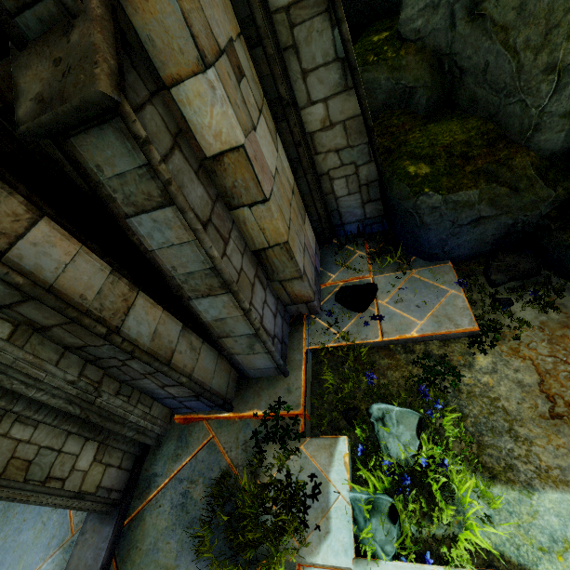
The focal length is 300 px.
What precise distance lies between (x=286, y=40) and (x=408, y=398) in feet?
14.8

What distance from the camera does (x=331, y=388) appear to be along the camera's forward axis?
3.99 metres

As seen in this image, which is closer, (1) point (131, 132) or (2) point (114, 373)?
(1) point (131, 132)

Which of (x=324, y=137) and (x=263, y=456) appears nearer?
(x=263, y=456)

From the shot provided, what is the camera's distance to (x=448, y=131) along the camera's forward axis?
4302mm

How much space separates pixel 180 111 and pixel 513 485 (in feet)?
15.1

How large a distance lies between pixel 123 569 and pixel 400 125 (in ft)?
23.5

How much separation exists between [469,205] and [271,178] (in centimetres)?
268

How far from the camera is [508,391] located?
133 inches

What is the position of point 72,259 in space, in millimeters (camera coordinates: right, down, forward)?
(-1883, -227, 2610)

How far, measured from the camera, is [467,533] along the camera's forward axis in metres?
2.71

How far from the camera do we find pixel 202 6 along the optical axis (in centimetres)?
236

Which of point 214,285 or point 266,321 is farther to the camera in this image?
point 266,321

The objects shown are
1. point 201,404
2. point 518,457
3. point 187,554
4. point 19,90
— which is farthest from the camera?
point 201,404

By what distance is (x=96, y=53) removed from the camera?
1.79m

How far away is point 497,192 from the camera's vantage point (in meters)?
3.89

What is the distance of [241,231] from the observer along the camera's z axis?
354cm

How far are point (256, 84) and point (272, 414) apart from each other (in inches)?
160

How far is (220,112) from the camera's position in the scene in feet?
8.35

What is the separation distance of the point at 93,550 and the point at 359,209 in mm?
5845

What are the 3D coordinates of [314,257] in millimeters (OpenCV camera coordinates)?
(505, -484, 5074)

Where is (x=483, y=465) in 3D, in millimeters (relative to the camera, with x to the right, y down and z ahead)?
(1965, 1778, 3004)

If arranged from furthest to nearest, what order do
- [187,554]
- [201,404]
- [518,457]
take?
[201,404] > [187,554] > [518,457]
